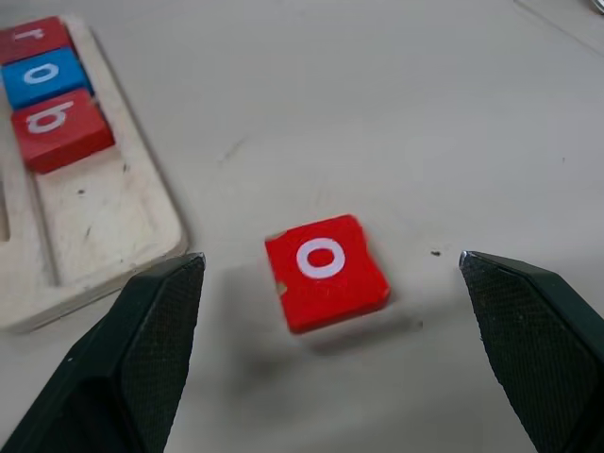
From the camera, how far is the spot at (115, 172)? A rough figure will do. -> 6 in
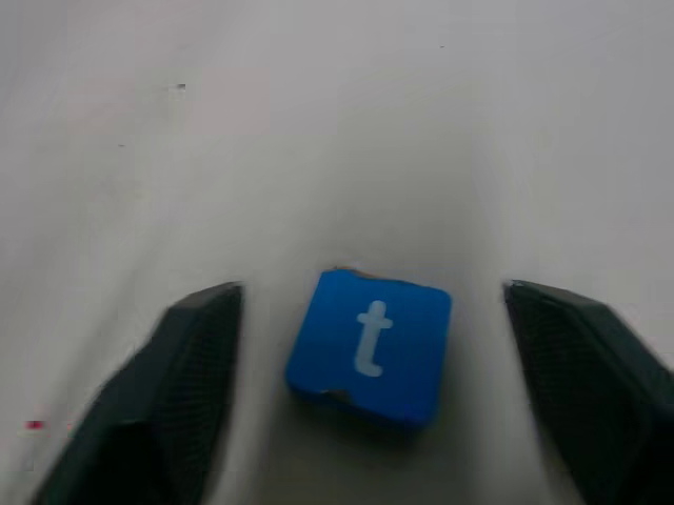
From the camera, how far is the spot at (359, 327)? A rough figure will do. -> 4 in
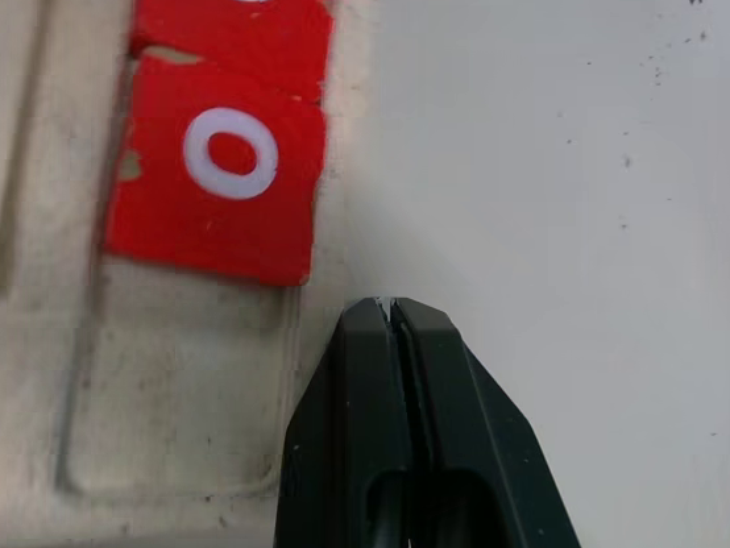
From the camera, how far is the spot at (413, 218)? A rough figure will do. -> 4 in
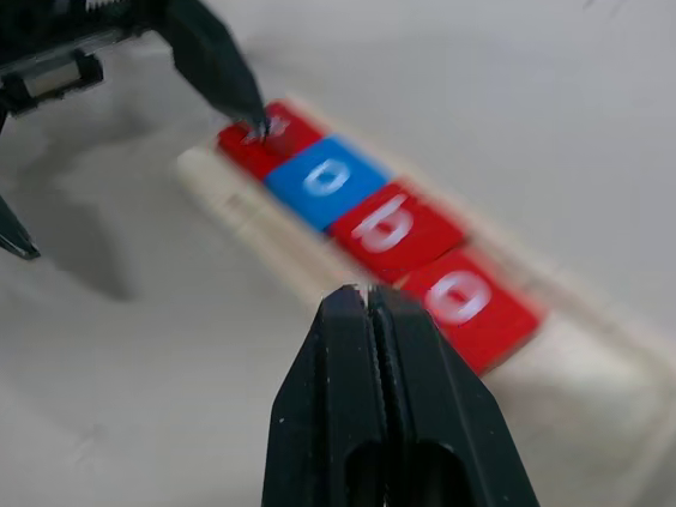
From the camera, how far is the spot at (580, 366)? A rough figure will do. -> 5 in
